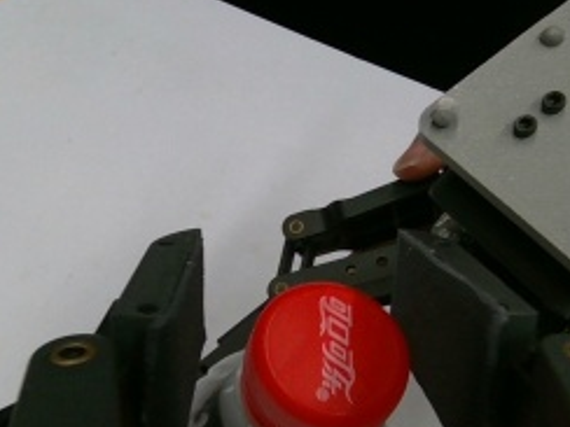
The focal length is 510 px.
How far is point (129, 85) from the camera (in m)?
0.40
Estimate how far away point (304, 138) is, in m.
0.40
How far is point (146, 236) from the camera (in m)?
0.33
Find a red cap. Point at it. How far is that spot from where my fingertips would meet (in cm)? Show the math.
Where the fingertips would meet: at (309, 275), depth: about 11.2 cm
Red cap: at (323, 381), depth: about 8.7 cm
Ahead = object depth - fingertip depth = 8.7 - 11.2 = -2.5 cm
Right of the fingertips: about 0.0 cm
Down from the fingertips: about 1.8 cm
Distance = sqrt(ahead^2 + right^2 + down^2) = sqrt((-2.5)^2 + 0.0^2 + 1.8^2) = 3.1 cm
